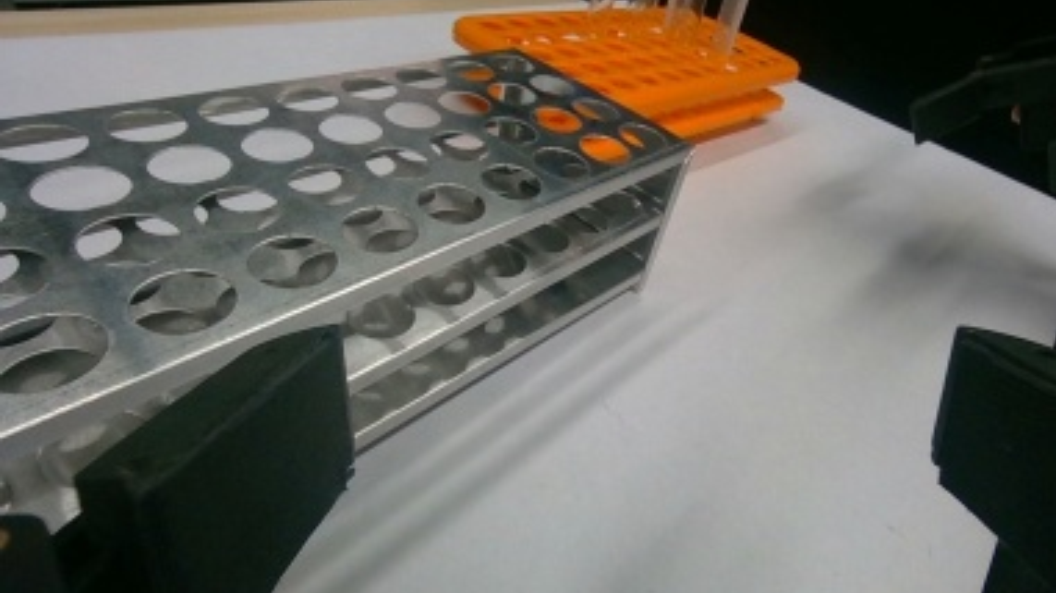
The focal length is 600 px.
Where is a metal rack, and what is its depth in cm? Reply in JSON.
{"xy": [425, 203], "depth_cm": 17.0}
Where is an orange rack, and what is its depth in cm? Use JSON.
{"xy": [699, 90], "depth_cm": 37.5}
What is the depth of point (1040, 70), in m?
0.311
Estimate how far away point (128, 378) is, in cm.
10.6
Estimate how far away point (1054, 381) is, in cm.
6.8
